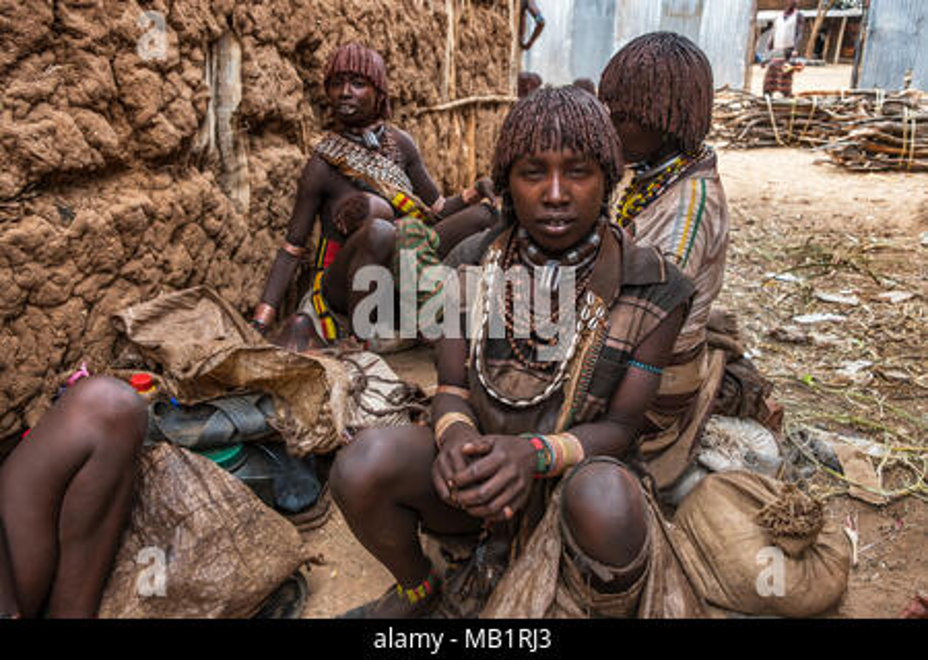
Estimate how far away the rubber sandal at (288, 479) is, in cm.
216.6
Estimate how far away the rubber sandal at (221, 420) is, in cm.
208.6
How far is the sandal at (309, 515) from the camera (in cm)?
214.8
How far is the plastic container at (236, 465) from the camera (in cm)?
212.5
